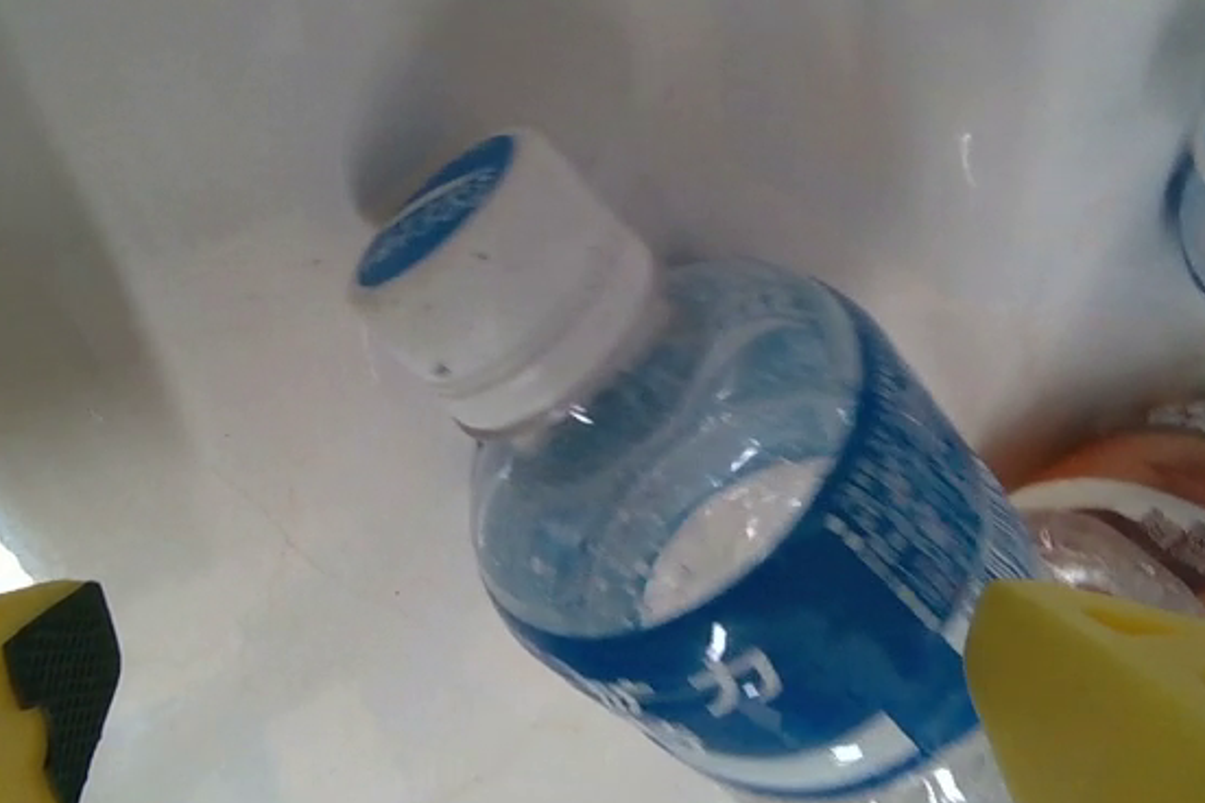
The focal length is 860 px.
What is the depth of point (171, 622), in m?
0.124
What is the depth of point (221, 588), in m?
0.125
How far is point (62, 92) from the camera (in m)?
0.087
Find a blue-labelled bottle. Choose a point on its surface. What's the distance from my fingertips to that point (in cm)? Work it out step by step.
Where the fingertips would meet: at (528, 612), depth ≈ 9.4 cm
Blue-labelled bottle: at (754, 579), depth ≈ 9.0 cm
Ahead = object depth - fingertip depth = 9.0 - 9.4 = -0.4 cm
Right of the fingertips ≈ 2.4 cm
Down from the fingertips ≈ -0.5 cm
Total distance = √(ahead² + right² + down²) = √((-0.4)² + 2.4² + (-0.5)²) = 2.5 cm
